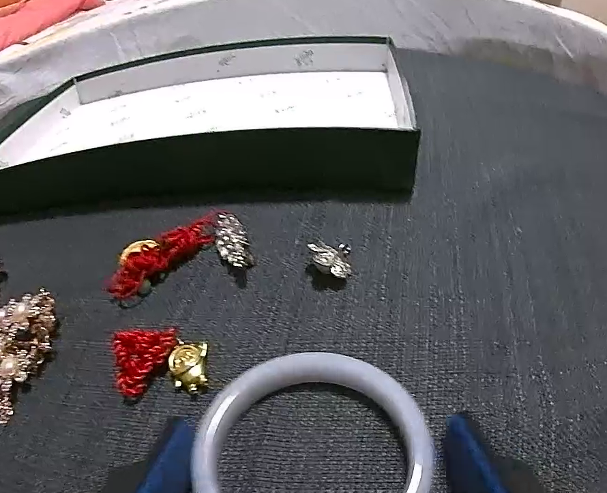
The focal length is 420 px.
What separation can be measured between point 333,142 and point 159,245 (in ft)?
0.298

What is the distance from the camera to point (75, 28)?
70.8cm

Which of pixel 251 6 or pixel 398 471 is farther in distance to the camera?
pixel 251 6

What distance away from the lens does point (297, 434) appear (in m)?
0.116

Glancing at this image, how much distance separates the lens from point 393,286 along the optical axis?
15.9 cm

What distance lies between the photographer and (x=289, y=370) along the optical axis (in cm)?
12.6

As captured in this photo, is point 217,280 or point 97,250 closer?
point 217,280

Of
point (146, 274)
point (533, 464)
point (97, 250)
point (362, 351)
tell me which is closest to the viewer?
point (533, 464)

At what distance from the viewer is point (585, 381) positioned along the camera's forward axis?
117mm

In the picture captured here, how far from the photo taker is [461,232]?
181mm

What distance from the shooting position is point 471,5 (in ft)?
1.509

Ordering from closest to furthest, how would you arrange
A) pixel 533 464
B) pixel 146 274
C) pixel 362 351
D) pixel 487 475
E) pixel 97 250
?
pixel 487 475 < pixel 533 464 < pixel 362 351 < pixel 146 274 < pixel 97 250

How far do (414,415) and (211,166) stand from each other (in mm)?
154

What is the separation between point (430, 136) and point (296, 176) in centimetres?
10.7

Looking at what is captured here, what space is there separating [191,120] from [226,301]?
0.192 meters

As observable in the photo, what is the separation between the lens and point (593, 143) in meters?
0.261

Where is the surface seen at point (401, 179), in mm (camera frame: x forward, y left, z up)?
(202, -48, 34)

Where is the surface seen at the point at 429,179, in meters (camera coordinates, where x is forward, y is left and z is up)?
(0.217, -0.067, 0.037)

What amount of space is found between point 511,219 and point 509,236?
0.015 metres

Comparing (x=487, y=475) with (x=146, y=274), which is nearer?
(x=487, y=475)

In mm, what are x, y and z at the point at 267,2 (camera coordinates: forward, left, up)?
(512, 53, 344)

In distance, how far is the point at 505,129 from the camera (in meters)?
0.271

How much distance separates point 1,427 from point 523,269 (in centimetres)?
22.5
